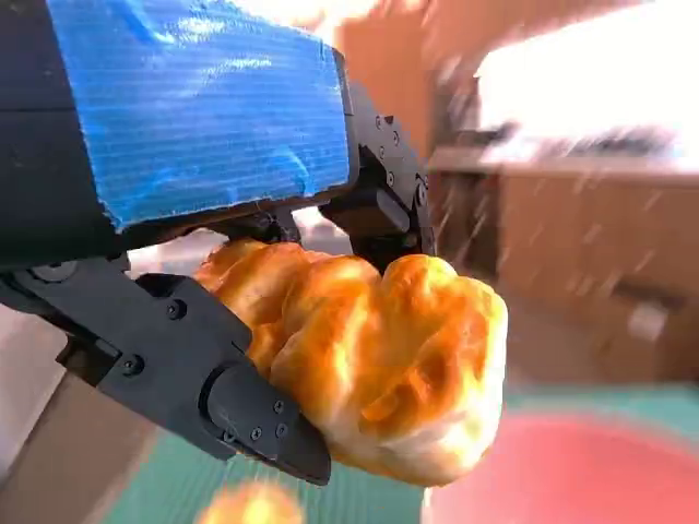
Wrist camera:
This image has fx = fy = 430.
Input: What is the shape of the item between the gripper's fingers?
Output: It is a lumpy, elongated loaf shape with rounded bulges on top.
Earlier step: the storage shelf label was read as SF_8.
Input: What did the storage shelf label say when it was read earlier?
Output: The storage shelf label was read as SF_8.
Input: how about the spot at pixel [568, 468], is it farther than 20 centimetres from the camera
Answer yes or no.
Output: yes
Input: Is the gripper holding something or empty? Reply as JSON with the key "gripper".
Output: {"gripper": "holding something"}
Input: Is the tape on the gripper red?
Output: No, it's blue.
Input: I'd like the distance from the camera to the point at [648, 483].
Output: About 27.5 centimetres.
